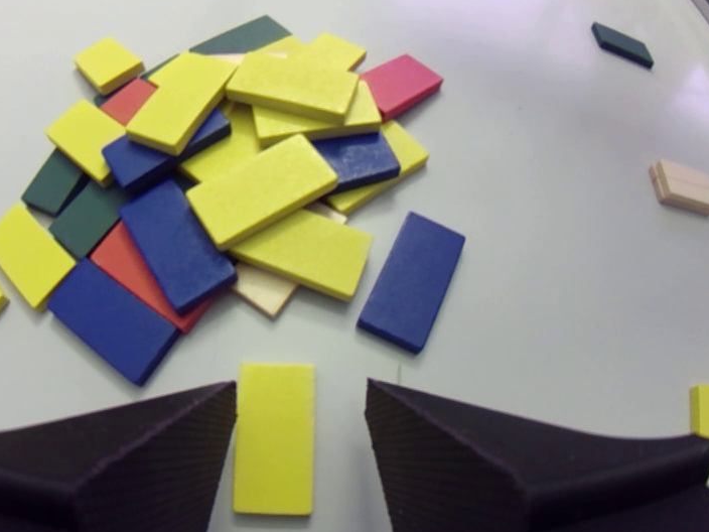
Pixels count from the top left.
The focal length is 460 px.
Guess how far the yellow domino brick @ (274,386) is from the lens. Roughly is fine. About 5 inches
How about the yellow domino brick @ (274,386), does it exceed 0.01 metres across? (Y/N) Y
